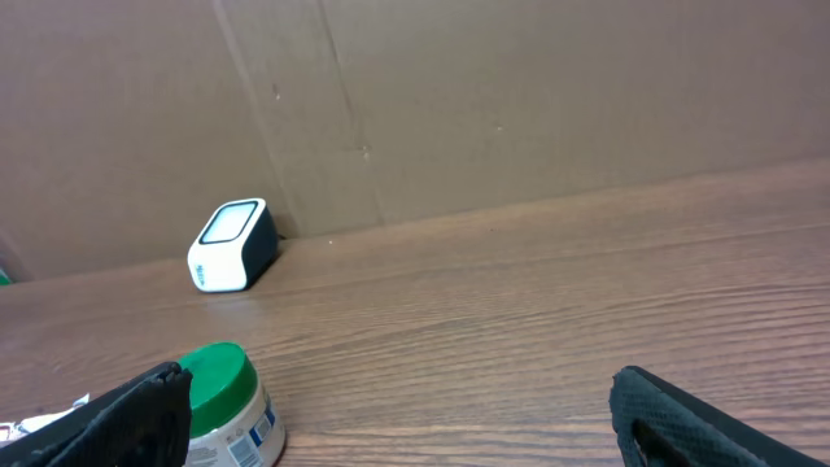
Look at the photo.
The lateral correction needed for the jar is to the left.
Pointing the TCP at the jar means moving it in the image down.
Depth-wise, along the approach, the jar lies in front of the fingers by 4.9 inches.
